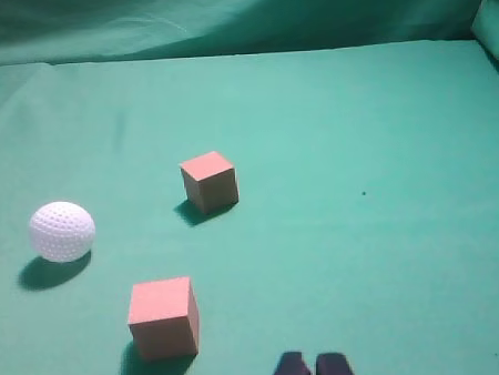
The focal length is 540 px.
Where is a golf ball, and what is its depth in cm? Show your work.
Location: (62, 230)
Edges: (62, 202), (62, 262)
Size in pixels = 262 - 202 = 60 px
Physical size: about 3.9 cm
Distance = focal length * physical size / size in pixels = 540 * 3.9 / 60 = 35.1 cm
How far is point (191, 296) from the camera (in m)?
0.30
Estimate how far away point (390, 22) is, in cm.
68.2
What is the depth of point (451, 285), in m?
0.33
